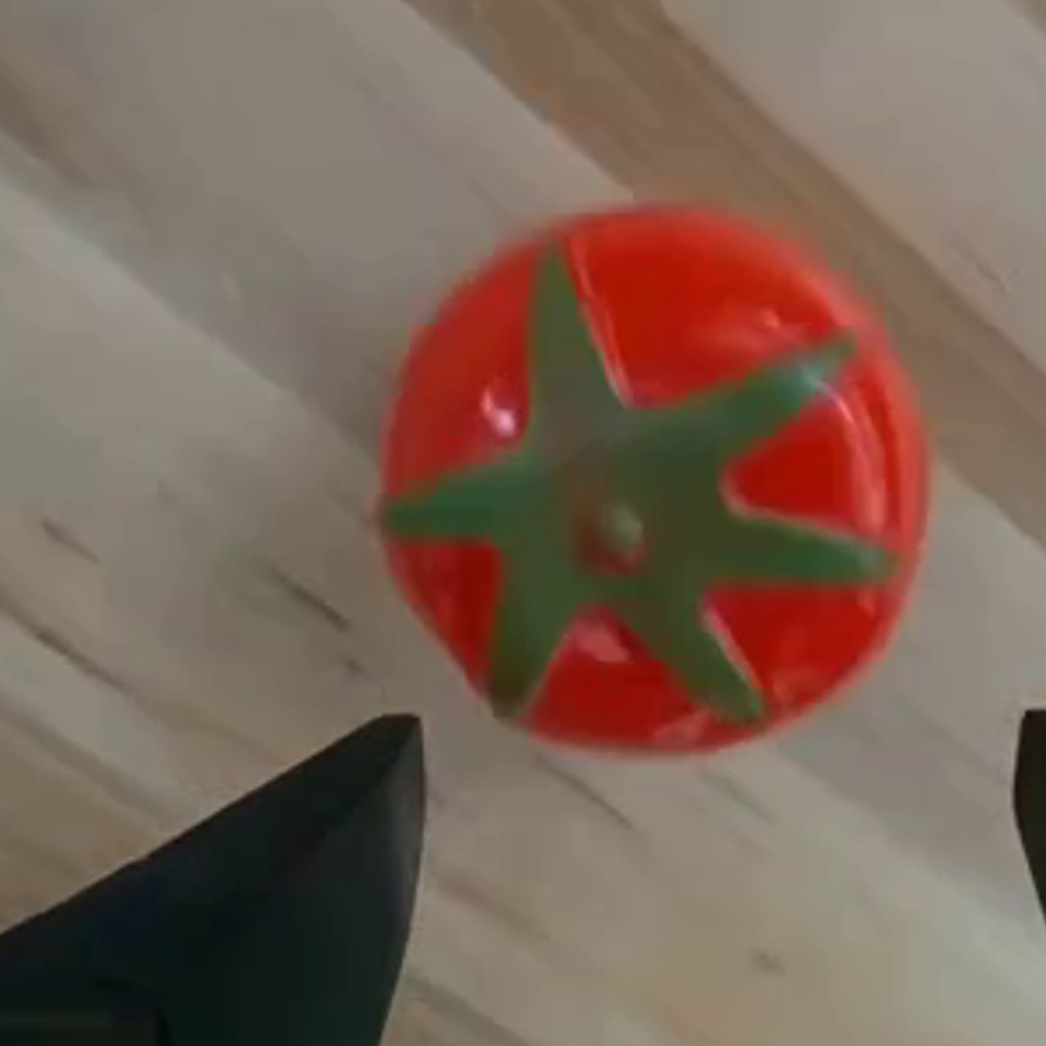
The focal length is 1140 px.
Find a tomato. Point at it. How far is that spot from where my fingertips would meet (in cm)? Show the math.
Where the fingertips would meet: at (737, 761), depth ≈ 10.9 cm
Tomato: at (655, 481), depth ≈ 10.0 cm
Ahead = object depth - fingertip depth = 10.0 - 10.9 = -0.9 cm
Right of the fingertips ≈ -0.8 cm
Down from the fingertips ≈ -2.6 cm
Distance = sqrt(ahead^2 + right^2 + down^2) = sqrt((-0.9)^2 + (-0.8)^2 + (-2.6)^2) = 2.9 cm
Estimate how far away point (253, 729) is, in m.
0.151
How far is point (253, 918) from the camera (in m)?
0.069
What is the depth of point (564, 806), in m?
0.157
